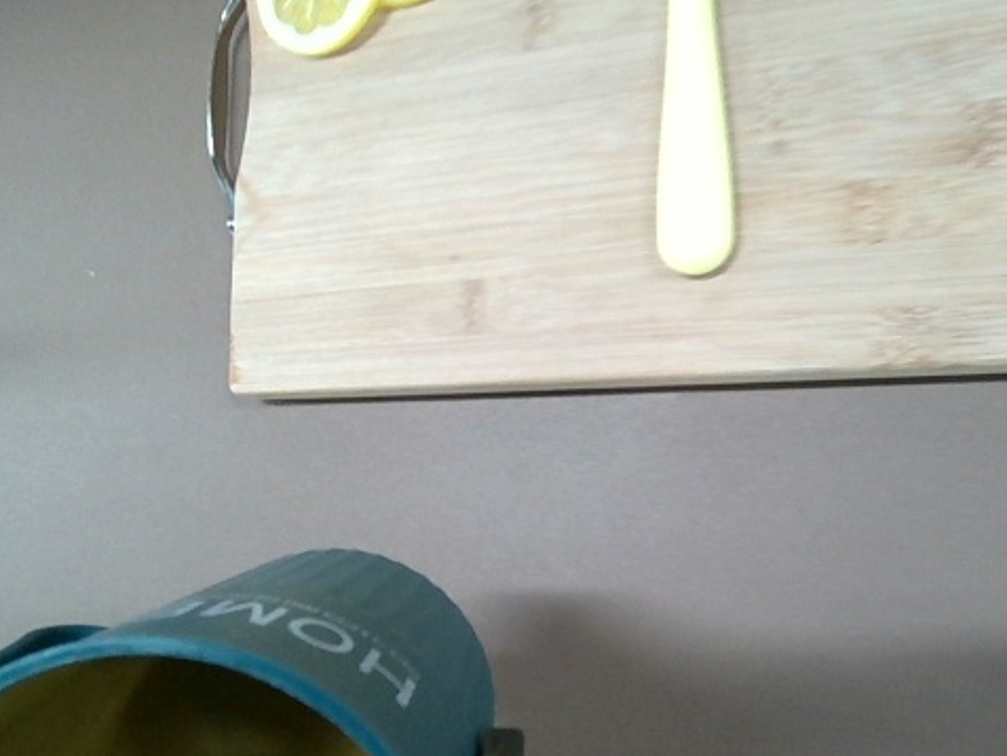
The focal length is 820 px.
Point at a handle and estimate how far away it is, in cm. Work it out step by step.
Location: (695, 201)
Opposite edges: (661, 123), (727, 123)
Span in pixels = 727 - 661 = 66 px
Actual span ≈ 2.0 cm
Distance = focal length · actual span / span in pixels = 820 · 2.0 / 66 = 24.8 cm
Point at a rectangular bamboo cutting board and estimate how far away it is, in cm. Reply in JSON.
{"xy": [967, 150], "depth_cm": 23.0}
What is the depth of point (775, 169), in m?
0.247
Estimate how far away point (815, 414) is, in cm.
25.3
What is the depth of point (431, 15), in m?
0.289
